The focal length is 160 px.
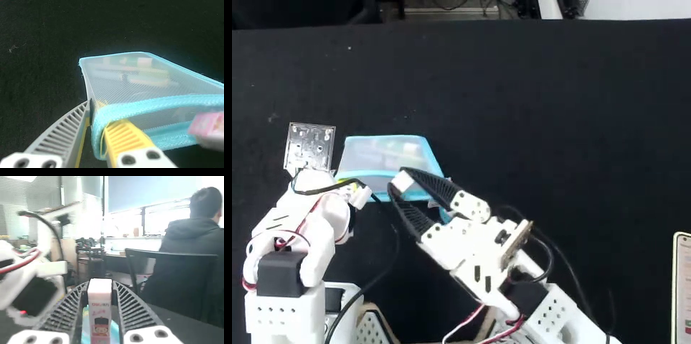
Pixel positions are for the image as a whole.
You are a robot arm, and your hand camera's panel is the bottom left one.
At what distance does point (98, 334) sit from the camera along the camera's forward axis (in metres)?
0.131

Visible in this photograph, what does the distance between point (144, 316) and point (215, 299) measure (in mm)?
612

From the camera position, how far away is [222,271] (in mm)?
559

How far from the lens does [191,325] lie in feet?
1.319

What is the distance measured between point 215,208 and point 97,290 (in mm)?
793

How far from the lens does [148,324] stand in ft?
0.269

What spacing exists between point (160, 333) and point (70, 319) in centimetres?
4.8

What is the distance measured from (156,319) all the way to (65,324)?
48mm

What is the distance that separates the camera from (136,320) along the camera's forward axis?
0.281 feet

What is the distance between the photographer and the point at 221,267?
55.8 cm

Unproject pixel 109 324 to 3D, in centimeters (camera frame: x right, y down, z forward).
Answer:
(0.0, 5.2, 12.7)

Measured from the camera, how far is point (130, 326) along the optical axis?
82mm

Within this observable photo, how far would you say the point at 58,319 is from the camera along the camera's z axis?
8.6 centimetres

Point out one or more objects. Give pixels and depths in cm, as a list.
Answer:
- white eraser (100, 316): 12.4 cm

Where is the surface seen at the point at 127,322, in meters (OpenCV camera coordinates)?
(0.009, 0.034, 0.085)
